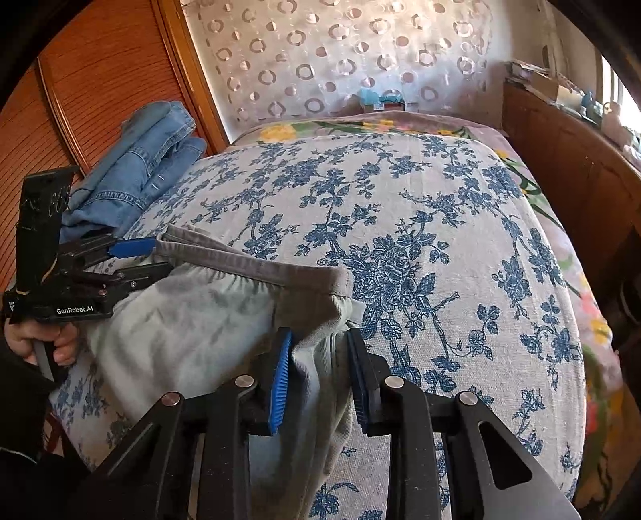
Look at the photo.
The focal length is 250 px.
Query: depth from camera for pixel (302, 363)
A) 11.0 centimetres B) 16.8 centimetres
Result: A)
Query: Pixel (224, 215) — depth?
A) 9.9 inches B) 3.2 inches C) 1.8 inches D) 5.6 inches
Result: A)
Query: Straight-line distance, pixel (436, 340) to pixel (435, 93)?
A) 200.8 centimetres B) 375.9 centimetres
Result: A)
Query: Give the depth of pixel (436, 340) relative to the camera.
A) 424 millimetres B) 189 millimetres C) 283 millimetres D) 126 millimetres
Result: D)
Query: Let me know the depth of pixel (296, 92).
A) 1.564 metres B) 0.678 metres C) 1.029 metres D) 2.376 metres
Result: A)
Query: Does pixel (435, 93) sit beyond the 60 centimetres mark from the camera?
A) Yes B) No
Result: A)
